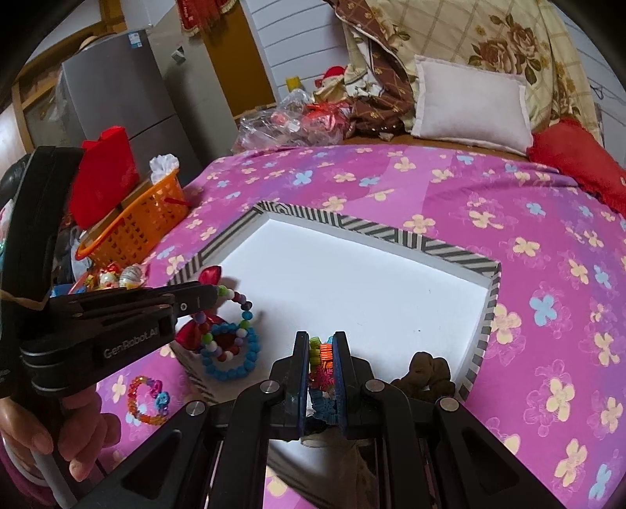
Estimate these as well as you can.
distance from camera to the spot at pixel column 154, row 212, in millimeters? Tell me briefly.
Answer:
Estimated at 442 mm.
From where the camera stands, is the spot at pixel column 284, row 312 or the spot at pixel column 426, row 202 closer? Tell me briefly.
Answer:
The spot at pixel column 284, row 312 is the nearer one.
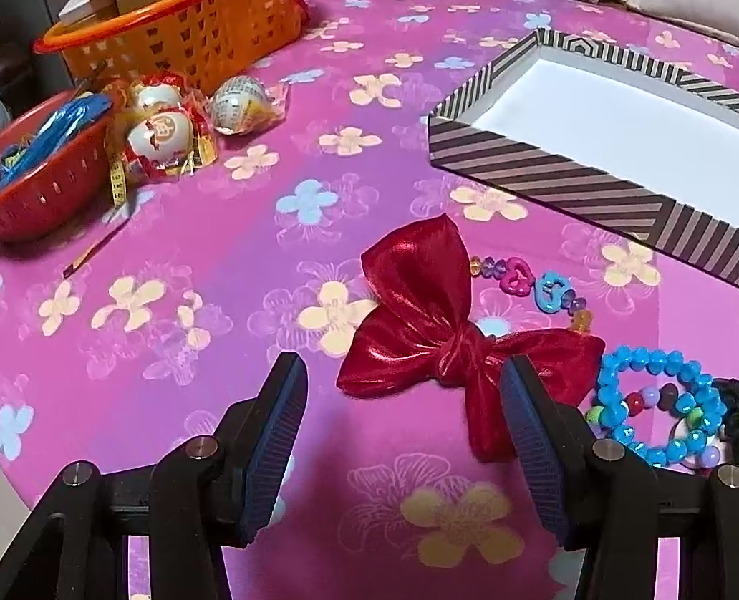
distance from camera to the spot at pixel column 426, row 234, in millimeters? Tell me briefly.
Answer:
Estimated at 175 mm.
From where the camera stands, is the spot at pixel column 129, row 409 or the spot at pixel column 78, row 157 closer? Tell me briefly.
Answer:
The spot at pixel column 129, row 409 is the nearer one.
